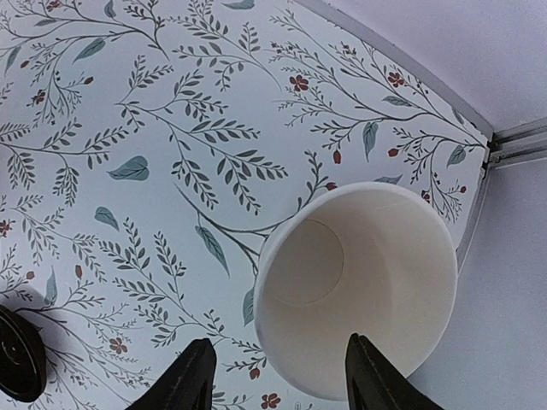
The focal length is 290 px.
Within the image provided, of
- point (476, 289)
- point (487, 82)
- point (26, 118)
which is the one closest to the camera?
point (26, 118)

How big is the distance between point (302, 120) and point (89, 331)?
0.762ft

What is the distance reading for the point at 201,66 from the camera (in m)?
0.203

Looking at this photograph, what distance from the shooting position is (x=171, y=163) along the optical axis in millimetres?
197

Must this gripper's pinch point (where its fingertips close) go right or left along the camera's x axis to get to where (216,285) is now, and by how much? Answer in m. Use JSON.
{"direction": "left", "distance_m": 0.042}

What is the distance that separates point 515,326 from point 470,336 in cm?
5.3

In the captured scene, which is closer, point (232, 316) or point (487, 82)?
point (232, 316)

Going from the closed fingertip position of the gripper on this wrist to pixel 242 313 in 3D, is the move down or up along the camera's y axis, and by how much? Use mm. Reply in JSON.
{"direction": "down", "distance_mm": 27}

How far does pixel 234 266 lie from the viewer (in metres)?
0.200

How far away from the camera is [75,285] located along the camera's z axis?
179 millimetres

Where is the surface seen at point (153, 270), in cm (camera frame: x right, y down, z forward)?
(-8.6, 4.8, 19.0)

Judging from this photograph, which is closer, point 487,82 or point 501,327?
point 501,327

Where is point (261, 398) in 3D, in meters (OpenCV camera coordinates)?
(-0.010, 0.156, 0.196)

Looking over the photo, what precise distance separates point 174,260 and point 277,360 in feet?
0.392

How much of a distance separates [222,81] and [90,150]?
0.114m

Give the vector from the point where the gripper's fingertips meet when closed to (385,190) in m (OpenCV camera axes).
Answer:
(0.040, -0.057, 0.009)

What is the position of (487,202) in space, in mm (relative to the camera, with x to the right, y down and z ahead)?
(251, 0, 280)

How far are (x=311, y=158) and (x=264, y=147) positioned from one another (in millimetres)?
36

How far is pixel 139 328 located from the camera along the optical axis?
18.5 centimetres

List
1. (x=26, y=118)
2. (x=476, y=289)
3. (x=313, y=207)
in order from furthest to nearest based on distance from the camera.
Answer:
1. (x=476, y=289)
2. (x=26, y=118)
3. (x=313, y=207)

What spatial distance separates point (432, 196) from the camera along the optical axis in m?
0.230

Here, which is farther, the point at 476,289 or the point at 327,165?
the point at 476,289

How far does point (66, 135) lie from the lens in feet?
0.601

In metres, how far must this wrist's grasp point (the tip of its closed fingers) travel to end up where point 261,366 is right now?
0.128

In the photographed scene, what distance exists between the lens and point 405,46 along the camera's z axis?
0.238 metres

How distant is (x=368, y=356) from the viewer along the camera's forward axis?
0.248ft

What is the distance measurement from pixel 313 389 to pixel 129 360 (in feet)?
0.520
